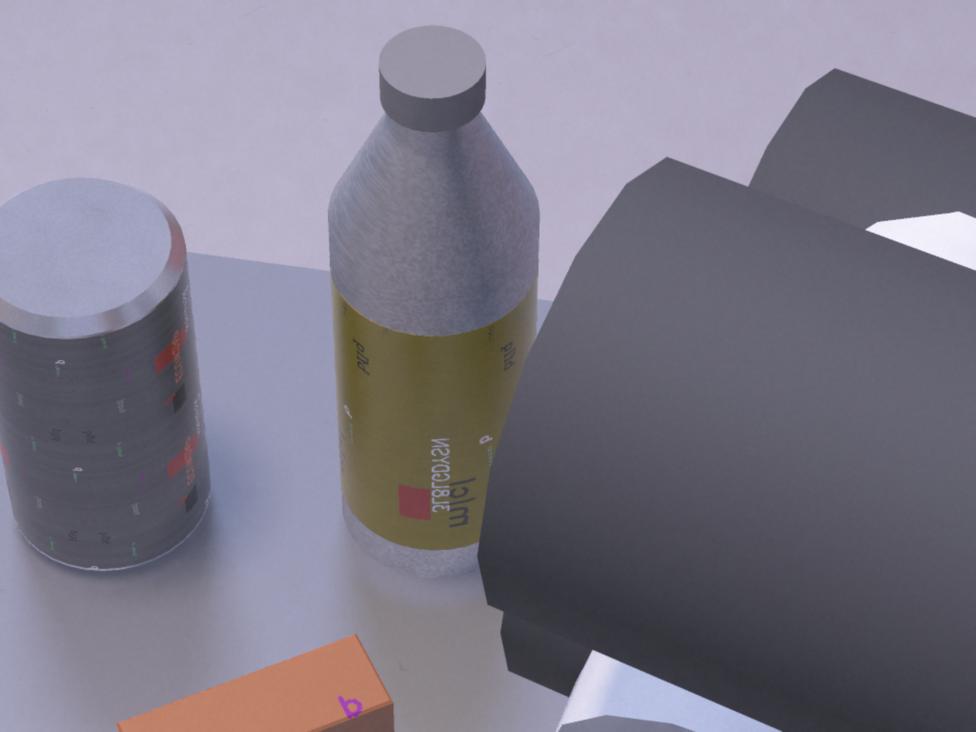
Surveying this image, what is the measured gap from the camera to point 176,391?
2.813 feet

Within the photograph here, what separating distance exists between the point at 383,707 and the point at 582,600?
21.4 centimetres

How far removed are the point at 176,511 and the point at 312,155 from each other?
1.38 meters

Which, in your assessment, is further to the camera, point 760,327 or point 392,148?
point 392,148

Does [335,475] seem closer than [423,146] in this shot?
No

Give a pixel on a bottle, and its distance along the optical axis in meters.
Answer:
(428, 306), 0.805 meters

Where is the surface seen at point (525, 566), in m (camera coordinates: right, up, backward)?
(0.008, -0.042, -0.577)

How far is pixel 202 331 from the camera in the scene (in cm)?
97.4

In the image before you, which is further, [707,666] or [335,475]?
[335,475]

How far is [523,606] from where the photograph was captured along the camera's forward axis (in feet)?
1.95

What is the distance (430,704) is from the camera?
0.87 m

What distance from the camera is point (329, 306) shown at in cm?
98.3

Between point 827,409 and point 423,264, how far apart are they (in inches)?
10.50

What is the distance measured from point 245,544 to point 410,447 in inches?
3.43

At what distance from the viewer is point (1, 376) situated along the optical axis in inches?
33.16

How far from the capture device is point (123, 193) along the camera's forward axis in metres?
0.85

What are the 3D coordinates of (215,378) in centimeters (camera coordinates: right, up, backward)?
(-9.4, -0.4, -96.0)

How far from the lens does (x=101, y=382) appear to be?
83.1 cm
